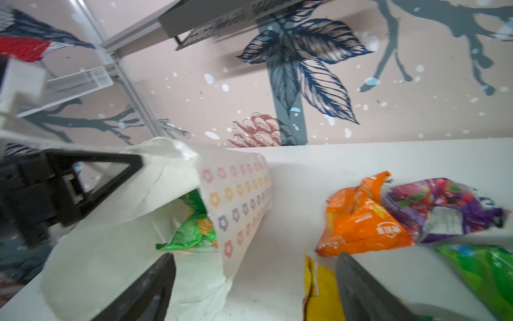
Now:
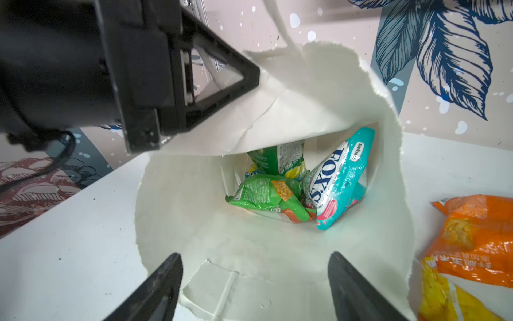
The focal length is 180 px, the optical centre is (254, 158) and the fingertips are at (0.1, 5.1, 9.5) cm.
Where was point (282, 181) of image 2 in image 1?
[206, 218]
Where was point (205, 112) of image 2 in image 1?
[97, 200]
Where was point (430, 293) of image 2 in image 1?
[305, 277]
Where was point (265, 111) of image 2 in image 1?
[158, 178]
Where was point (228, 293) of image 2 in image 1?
out of view
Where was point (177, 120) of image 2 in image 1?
[70, 216]
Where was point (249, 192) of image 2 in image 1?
[179, 235]
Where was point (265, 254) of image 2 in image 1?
[189, 284]
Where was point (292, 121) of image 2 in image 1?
[185, 176]
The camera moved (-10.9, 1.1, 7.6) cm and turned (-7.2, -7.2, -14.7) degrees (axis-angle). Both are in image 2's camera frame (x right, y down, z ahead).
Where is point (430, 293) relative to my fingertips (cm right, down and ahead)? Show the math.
Match in image 1: (305, 277)
Lens distortion: small
With the camera's turn undone = (305, 277) rotated by (7.2, 7.2, 14.7) degrees = (297, 261)
Disparity in x = 297 - 430 = -133 px
Pixels from centre = 297 - 254 = 43 px
Depth = (focal length * move right - pixels from centre * move ahead) / disparity = (180 * (-10.9) - 43 * 7.6) / (-133) = (-1962 - 326.8) / (-133) = -2288.8 / (-133) = 17.2 cm
Right of the camera: about 16.8 cm
Down from the camera: about 12.1 cm
Offset = (right, down, depth) - fingertips = (16.8, 12.1, 17.2) - (0.1, 5.1, 9.5) = (16.7, 7.0, 7.7) cm
If I closed now, would that point be between the fingertips? no
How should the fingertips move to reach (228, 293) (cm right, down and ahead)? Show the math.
Match in image 1: out of view, so can't triangulate
Estimated depth: about 15.4 cm
Right of the camera: about -2.3 cm
Down from the camera: about 10.8 cm
Offset = (right, down, depth) - fingertips = (-2.3, 10.8, 15.4) - (0.1, 5.1, 9.5) = (-2.4, 5.7, 5.9) cm
If I closed now, would that point be between the fingertips? no
